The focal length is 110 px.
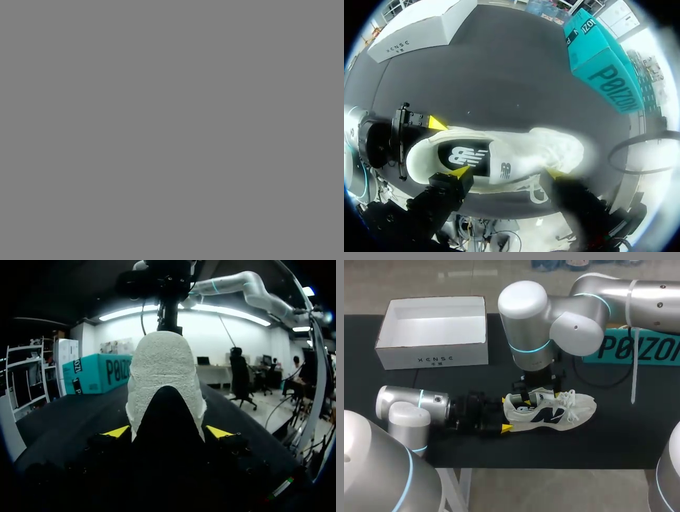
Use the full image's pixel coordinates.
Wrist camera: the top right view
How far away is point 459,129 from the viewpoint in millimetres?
194

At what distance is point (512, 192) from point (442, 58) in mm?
347

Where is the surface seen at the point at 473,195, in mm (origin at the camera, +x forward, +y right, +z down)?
(189, -74, 141)

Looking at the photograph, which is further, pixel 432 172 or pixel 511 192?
pixel 511 192

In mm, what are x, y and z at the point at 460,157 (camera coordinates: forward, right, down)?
(154, -74, 47)

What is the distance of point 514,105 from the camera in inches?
8.62

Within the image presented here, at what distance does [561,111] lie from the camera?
0.241 metres

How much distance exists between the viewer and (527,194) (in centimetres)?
21.1

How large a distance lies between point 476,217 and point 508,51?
40.3 cm

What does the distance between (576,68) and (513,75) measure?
0.185m

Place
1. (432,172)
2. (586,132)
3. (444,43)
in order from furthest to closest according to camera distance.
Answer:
(586,132)
(444,43)
(432,172)

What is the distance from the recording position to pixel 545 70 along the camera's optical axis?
24.2 centimetres

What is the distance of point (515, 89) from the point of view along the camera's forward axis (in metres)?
0.222

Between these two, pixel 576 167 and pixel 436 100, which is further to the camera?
pixel 576 167

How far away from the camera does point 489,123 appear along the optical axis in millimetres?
207

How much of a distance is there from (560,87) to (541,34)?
20.1 centimetres

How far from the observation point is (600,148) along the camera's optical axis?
0.883 feet
